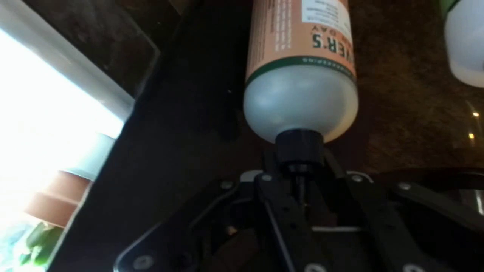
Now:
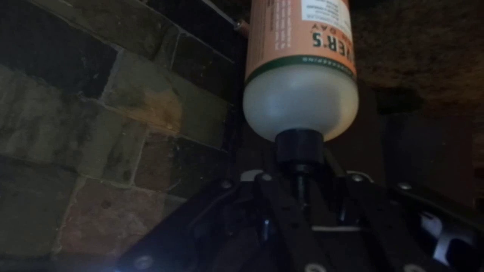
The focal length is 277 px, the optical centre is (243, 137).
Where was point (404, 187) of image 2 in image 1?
on the gripper
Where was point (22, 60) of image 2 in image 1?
out of view
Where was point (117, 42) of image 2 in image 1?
out of view
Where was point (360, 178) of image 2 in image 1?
on the gripper
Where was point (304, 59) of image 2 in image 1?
moved
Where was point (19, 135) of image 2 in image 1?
out of view
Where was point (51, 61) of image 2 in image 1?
out of view
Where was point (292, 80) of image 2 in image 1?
moved
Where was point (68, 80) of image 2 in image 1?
out of view
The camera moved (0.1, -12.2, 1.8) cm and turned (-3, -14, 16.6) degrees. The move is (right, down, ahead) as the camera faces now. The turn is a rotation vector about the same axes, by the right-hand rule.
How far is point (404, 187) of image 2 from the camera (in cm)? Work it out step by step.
In image 1: it moves with the camera, so can't triangulate
Depth ≈ 11.8 cm
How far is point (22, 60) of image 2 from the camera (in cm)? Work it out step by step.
In image 1: out of view, so can't triangulate
Depth ≈ 16.3 cm
